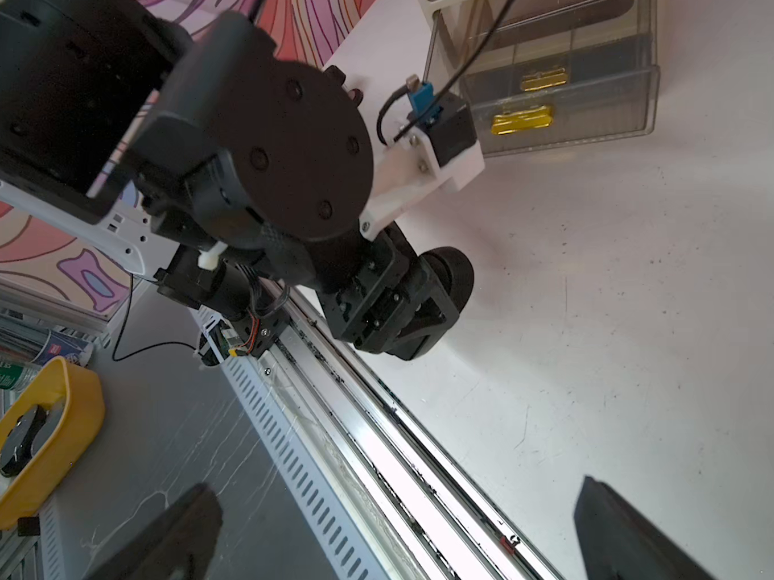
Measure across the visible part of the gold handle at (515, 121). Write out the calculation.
Real size: about 4.9 cm
Opposite edges: (492, 126), (552, 114)
Size in pixels = sqrt((552 - 492)^2 + (126 - 114)^2) = 61 px
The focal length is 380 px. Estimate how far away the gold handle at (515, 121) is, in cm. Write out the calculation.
Depth = focal length * real size / size in pixels = 380 * 4.9 / 61 = 30.5 cm
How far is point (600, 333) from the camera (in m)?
0.343
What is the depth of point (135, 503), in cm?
51.3
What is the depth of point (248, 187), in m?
0.126
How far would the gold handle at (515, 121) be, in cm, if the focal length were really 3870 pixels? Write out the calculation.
Depth = focal length * real size / size in pixels = 3870 * 4.9 / 61 = 310.9 cm
